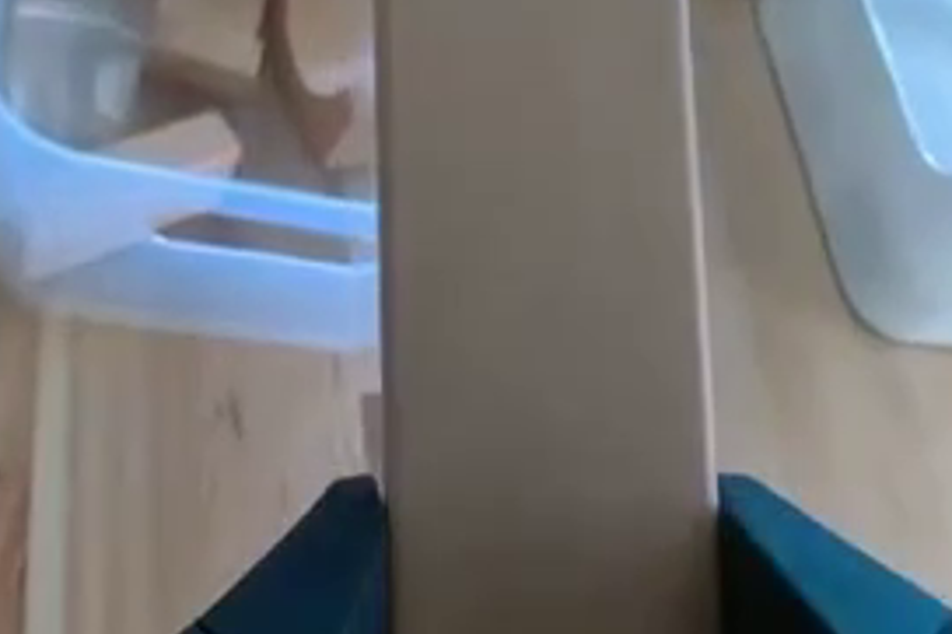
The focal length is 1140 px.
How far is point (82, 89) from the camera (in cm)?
32.8
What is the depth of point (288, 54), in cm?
35.1
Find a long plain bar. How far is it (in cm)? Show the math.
Location: (540, 229)
Opposite edges: (382, 337), (704, 328)
Size in pixels = sqrt((704 - 382)^2 + (337 - 328)^2) = 322 px
Real size: about 2.8 cm
Depth = focal length * real size / size in pixels = 1140 * 2.8 / 322 = 9.9 cm
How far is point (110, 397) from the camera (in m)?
0.294
